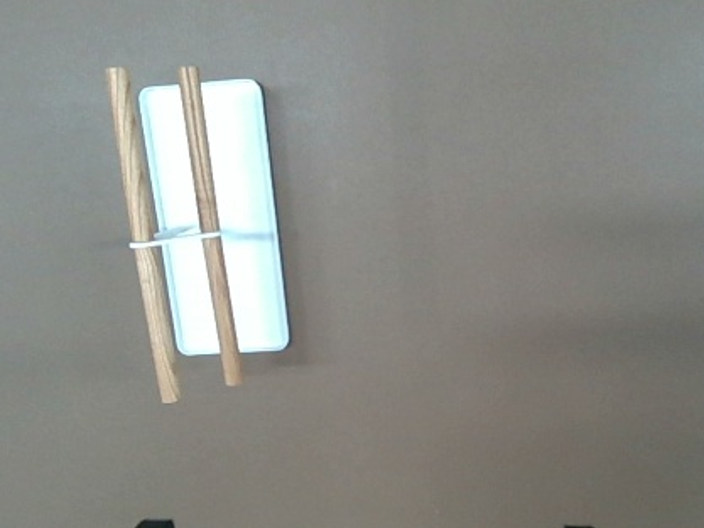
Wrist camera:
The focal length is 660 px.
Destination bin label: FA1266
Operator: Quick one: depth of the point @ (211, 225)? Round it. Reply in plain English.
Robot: The camera sees the point @ (211, 225) at a depth of 50 cm.
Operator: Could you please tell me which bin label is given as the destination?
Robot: The destination bin label is FA1266.
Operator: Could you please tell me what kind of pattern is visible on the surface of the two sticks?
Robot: A wood grain pattern
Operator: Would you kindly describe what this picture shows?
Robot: Two wooden sticks joined by a thin white cord lie on and beside a white rectangular tray on a plain brownish-grey surface.
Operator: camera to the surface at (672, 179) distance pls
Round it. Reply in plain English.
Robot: The photo places the surface at (672, 179) at a depth of 54 cm.
